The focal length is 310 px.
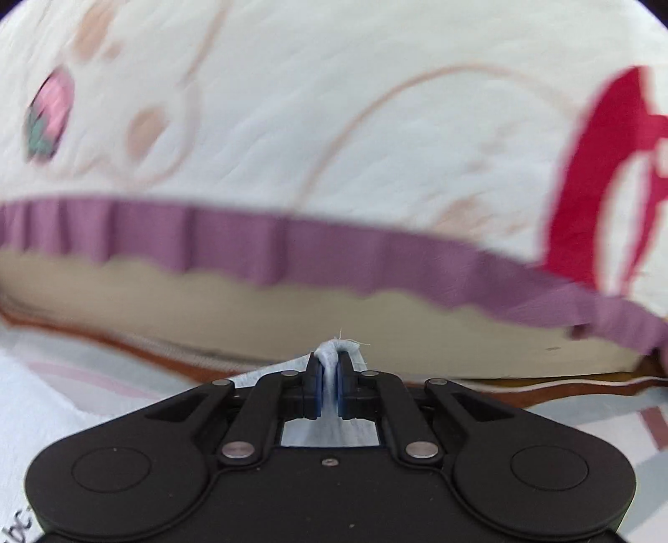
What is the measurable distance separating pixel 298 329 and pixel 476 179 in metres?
0.138

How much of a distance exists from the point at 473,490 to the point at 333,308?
15.2 cm

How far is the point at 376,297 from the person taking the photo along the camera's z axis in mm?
185

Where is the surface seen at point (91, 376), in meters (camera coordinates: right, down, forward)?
(-0.183, 0.067, 0.182)

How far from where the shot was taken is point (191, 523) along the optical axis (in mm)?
36

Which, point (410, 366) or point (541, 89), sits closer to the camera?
point (541, 89)

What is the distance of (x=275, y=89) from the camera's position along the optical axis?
0.120 m

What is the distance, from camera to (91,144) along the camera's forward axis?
4.87 inches

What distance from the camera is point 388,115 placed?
0.415 ft

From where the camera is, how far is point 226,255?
0.167m

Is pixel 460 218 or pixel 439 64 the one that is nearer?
pixel 439 64

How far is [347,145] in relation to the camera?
0.135m

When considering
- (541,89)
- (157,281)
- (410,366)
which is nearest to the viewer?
(541,89)

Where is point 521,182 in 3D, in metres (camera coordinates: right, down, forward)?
(0.097, -0.054, 0.129)

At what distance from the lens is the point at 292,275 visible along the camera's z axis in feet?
0.576

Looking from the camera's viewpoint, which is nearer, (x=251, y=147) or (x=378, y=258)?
(x=251, y=147)

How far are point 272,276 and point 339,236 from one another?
45mm

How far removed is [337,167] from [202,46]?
9.2 cm

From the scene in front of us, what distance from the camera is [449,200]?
0.144 meters

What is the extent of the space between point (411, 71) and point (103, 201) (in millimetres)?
179

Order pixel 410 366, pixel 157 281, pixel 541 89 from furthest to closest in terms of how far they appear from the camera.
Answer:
pixel 410 366 → pixel 157 281 → pixel 541 89

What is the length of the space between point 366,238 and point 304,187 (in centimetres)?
4.1

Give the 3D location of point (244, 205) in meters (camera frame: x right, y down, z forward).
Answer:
(-0.043, -0.042, 0.150)
